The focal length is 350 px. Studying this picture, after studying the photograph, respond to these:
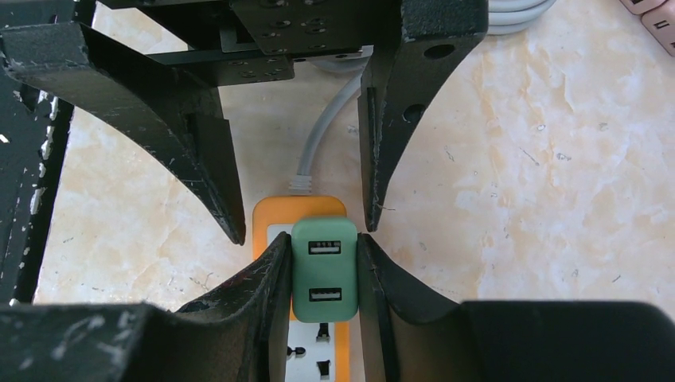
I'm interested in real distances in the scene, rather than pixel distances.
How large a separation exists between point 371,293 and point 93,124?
199 millimetres

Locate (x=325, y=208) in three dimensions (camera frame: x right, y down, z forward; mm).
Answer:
(-6, 8, 176)

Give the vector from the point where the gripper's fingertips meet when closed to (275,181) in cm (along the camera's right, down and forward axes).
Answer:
(-3.4, -2.7, 6.2)

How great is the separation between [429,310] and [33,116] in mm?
240

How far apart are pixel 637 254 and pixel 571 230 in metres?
0.052

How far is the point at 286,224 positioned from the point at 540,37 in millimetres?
217

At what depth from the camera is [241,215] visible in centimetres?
17.9

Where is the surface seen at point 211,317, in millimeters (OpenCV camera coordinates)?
(-24, 23, 65)

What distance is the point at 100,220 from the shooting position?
0.198 meters

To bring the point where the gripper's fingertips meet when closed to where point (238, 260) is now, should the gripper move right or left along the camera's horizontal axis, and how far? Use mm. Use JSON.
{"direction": "left", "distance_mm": 56}

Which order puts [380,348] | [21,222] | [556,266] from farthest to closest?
1. [556,266]
2. [21,222]
3. [380,348]

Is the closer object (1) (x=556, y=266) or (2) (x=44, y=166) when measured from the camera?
(2) (x=44, y=166)

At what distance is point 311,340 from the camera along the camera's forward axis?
6.66 inches

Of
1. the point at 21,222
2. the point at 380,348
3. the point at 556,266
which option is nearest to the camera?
the point at 380,348

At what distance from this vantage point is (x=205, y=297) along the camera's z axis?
81mm

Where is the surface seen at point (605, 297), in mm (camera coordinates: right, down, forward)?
(182, 71, 232)

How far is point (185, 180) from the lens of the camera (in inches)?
5.51

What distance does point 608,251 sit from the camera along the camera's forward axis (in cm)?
23.4

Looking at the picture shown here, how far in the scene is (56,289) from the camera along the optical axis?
194mm

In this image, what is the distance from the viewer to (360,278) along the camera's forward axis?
12.4 cm

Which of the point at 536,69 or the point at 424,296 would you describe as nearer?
the point at 424,296

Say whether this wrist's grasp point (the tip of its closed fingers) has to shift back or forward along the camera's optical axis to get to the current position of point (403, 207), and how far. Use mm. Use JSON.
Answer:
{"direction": "forward", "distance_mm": 70}

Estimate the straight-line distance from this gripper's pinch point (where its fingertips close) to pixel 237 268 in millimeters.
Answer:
83

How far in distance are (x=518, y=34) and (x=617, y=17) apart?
0.078 metres

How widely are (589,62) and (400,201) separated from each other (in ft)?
0.554

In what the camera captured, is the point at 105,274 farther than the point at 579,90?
No

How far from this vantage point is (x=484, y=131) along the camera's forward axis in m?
0.227
